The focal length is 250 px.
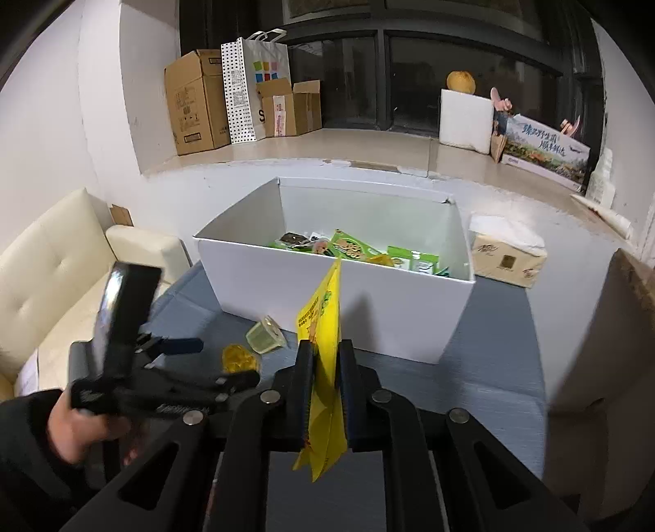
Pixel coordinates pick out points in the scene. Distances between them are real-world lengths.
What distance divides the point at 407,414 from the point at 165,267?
2.970 ft

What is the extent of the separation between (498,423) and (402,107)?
3.162 ft

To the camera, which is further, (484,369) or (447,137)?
(447,137)

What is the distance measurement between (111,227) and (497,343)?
150.3 cm

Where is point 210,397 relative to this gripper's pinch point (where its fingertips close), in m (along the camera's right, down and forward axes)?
(-0.082, 0.046, 0.025)

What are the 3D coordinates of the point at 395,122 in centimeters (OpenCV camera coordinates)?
(27.1, -60.0, 77.7)

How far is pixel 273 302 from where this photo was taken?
0.877 ft

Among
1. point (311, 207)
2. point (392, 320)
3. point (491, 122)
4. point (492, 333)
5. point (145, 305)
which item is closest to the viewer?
point (145, 305)

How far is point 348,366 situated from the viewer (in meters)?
0.093

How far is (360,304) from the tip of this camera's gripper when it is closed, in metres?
0.101

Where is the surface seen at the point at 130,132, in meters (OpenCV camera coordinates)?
(-0.658, -0.513, 0.553)

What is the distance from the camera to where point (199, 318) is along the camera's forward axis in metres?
0.317

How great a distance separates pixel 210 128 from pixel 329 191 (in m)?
0.600

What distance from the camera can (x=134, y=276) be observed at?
0.126 metres

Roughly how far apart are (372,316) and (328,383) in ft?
0.427

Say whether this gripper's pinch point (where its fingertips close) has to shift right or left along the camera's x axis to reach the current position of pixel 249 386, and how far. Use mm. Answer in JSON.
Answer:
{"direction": "left", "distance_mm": 63}

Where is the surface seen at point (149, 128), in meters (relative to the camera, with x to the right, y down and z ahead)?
(-0.623, -0.554, 0.614)

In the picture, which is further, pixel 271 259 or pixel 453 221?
pixel 453 221

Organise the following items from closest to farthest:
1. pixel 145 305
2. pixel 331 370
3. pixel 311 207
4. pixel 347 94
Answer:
pixel 331 370
pixel 145 305
pixel 311 207
pixel 347 94

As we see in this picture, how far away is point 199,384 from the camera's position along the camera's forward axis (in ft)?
0.533

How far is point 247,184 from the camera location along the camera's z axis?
1.748 feet

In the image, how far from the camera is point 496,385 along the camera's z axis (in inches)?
8.39

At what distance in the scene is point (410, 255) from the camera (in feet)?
1.147

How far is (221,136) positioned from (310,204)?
0.581 meters

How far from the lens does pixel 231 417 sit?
0.071 m

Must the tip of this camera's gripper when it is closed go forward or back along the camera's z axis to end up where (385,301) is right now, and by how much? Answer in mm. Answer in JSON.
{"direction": "forward", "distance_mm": 81}

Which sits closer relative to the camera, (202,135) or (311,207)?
(311,207)
